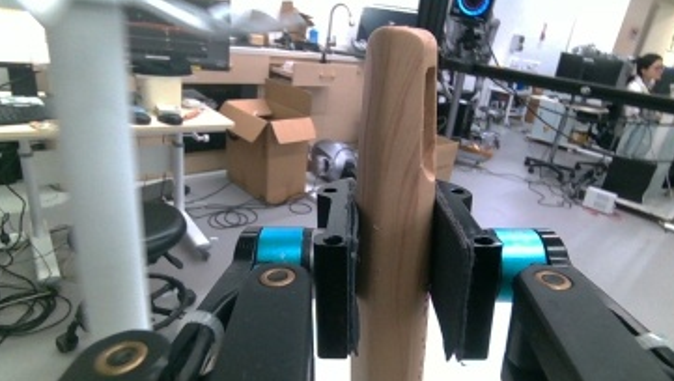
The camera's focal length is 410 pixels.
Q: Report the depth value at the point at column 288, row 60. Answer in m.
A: 2.84 m
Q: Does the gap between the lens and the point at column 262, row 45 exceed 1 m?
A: yes
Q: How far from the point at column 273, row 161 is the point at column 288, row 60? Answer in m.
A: 0.89 m
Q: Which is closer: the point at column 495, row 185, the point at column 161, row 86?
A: the point at column 161, row 86
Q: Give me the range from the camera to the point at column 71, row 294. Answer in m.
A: 1.53 m
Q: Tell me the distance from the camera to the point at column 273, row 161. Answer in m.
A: 2.35 m
